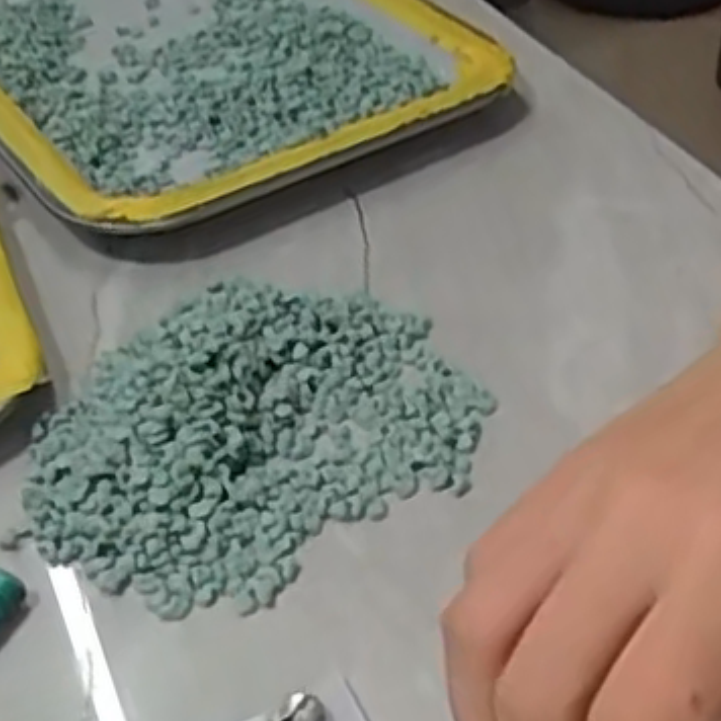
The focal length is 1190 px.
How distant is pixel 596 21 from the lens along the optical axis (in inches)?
106.14

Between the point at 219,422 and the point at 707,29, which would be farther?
the point at 707,29

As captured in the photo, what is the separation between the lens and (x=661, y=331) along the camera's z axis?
0.379 meters

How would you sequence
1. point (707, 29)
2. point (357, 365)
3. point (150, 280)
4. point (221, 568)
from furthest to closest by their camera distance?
point (707, 29), point (150, 280), point (357, 365), point (221, 568)

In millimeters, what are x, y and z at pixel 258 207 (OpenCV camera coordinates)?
(-36, -55, 421)

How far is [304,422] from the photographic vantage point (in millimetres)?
347

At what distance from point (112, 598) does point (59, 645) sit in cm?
1.7

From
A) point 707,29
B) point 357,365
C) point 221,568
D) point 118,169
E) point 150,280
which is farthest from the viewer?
point 707,29

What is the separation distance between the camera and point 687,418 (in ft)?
0.810

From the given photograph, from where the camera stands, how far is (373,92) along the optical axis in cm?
48.5

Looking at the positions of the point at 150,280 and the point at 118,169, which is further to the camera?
the point at 118,169

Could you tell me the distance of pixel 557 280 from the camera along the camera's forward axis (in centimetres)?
40.1

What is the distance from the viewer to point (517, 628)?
235mm

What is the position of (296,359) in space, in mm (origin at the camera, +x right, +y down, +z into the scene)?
(-19, 0, 358)

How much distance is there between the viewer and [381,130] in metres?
0.438

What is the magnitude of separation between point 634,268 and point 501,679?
20.7 cm

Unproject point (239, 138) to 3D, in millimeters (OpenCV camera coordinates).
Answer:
(-48, -88, 469)

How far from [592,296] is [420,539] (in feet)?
0.393

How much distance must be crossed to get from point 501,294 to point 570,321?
25 mm

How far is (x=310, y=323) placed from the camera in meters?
0.365

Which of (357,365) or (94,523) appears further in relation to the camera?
(357,365)

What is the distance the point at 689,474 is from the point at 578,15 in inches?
106.10

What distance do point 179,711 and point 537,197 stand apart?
238mm
